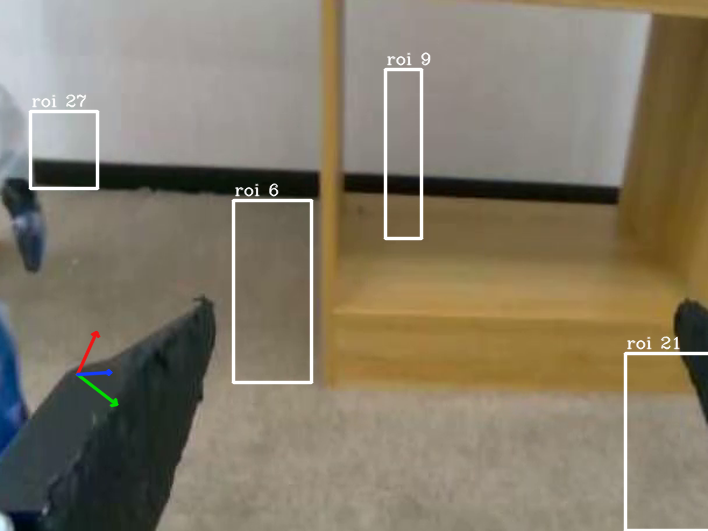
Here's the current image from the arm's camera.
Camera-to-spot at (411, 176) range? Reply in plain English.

Looks like 142.9 centimetres.

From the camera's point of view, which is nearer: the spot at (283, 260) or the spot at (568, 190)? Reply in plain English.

Pretty sure it's the spot at (283, 260).

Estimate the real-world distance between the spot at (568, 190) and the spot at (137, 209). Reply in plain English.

Straight line: 104.2 centimetres.

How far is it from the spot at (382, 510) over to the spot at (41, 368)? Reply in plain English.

Straight line: 61.6 centimetres.

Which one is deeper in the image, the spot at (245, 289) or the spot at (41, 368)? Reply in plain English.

The spot at (245, 289) sits farther back.

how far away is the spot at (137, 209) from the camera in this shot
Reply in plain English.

Roughly 138.6 centimetres.

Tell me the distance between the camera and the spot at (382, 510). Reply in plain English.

Estimated at 64.6 centimetres.

